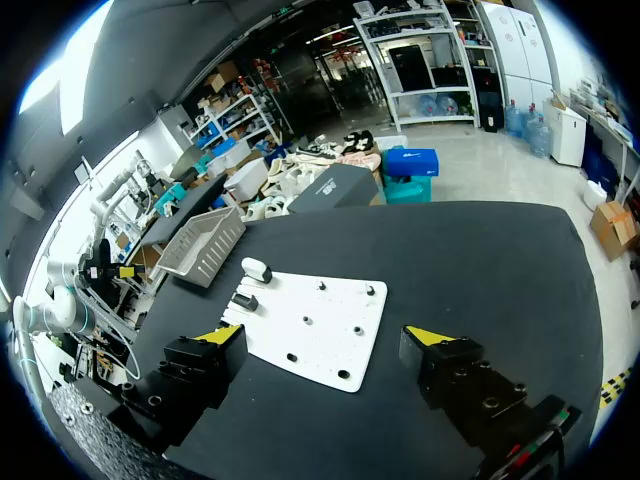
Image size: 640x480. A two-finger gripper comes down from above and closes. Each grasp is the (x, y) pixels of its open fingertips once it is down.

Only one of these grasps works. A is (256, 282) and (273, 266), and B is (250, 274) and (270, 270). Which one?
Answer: A

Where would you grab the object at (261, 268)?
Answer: [[246, 275], [275, 269]]

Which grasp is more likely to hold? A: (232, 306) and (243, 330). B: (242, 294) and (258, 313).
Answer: B

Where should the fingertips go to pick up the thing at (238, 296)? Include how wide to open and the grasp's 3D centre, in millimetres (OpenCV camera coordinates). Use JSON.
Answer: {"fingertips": [[244, 322], [258, 290]], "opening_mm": 67, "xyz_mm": [-132, 99, 356]}

